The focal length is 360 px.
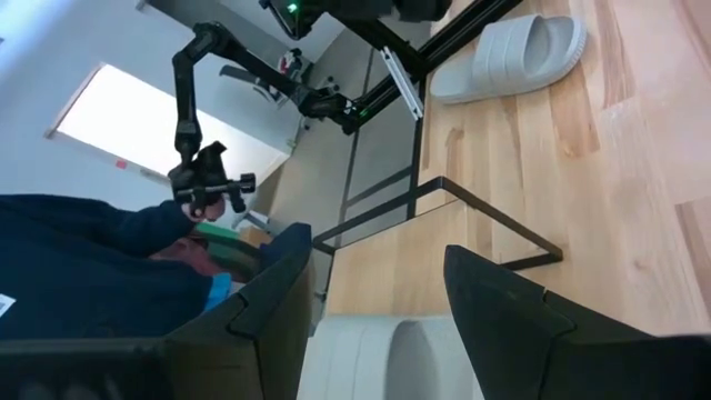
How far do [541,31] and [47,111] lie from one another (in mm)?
4149

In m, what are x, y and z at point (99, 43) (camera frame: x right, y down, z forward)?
(-2.544, -1.535, 3.574)

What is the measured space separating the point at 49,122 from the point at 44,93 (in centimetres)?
27.6

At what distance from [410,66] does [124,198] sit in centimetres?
356.6

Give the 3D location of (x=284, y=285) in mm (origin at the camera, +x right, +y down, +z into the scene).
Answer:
(-15, 18, 76)

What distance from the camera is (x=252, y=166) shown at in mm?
4188

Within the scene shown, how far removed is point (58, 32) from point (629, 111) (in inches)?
180.56

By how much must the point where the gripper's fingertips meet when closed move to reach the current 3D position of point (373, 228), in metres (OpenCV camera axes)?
(0.009, 0.012, 0.256)

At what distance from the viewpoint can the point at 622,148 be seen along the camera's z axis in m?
0.355

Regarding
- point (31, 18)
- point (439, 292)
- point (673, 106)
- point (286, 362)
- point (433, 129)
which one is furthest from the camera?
point (31, 18)

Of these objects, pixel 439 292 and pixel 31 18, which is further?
pixel 31 18

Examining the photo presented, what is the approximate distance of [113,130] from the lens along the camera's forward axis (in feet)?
11.433

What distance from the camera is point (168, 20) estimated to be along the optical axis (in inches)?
158.31

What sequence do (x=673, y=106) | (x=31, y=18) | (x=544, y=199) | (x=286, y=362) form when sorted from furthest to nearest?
(x=31, y=18) > (x=544, y=199) > (x=673, y=106) > (x=286, y=362)

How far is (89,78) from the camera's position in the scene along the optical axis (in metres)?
3.456

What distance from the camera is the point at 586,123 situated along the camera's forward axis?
1.312ft

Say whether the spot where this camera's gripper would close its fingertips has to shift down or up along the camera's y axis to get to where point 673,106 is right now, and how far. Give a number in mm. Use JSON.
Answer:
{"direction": "up", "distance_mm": 103}

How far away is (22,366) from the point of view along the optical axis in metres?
0.035

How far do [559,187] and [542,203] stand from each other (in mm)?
25

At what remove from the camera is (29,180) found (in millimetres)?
3097

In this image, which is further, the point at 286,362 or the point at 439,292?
the point at 439,292

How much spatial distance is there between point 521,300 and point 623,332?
17 millimetres

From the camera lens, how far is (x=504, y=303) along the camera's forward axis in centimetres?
7.4

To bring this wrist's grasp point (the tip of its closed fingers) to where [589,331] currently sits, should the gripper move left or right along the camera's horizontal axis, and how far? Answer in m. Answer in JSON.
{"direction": "right", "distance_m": 0.029}

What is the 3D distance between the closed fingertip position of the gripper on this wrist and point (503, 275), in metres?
0.035

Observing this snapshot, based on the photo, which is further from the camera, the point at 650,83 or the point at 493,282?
the point at 650,83

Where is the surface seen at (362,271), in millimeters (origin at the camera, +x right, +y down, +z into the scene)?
(9, 77, 375)
